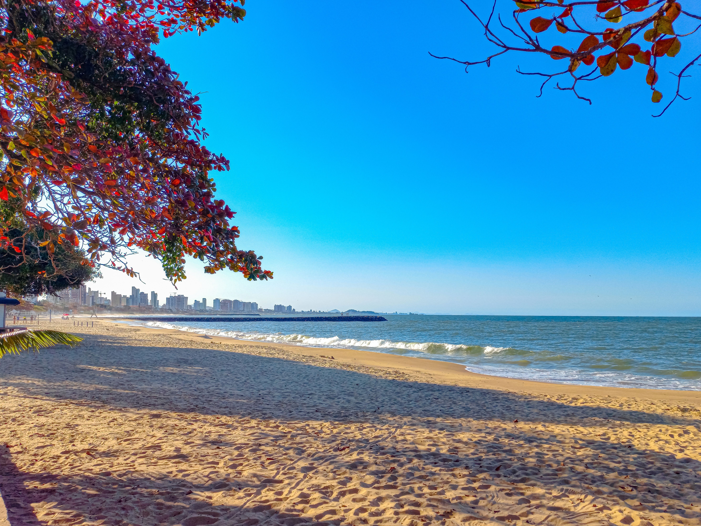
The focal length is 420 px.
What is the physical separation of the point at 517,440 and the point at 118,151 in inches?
265

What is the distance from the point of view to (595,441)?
6.75 meters

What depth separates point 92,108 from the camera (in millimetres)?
4189

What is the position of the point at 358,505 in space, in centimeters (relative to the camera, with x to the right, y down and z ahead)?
(9, 245, 428)

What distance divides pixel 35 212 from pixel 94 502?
280 cm

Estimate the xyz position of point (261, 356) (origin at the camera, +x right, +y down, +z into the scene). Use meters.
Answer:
(-4.10, 4.35, 19.65)

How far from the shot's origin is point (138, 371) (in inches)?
515

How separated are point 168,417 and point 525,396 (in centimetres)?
874

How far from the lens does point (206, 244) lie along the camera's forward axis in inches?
141

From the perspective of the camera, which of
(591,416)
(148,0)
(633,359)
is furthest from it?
(633,359)

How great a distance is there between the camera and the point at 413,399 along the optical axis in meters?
10.1

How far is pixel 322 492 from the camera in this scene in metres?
4.55

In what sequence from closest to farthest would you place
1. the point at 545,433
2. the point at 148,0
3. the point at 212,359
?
the point at 148,0 < the point at 545,433 < the point at 212,359

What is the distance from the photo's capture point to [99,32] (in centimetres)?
362

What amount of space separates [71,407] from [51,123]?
20.0ft

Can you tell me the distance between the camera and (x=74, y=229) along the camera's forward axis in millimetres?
3327

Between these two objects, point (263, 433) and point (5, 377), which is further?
point (5, 377)

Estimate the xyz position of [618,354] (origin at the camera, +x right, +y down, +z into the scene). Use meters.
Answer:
(17.18, 5.90, 26.69)

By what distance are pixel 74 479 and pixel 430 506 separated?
386 centimetres

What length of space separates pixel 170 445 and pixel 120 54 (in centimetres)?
498

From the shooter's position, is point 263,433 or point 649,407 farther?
point 649,407

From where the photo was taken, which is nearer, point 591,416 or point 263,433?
point 263,433

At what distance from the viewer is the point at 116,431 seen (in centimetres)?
662
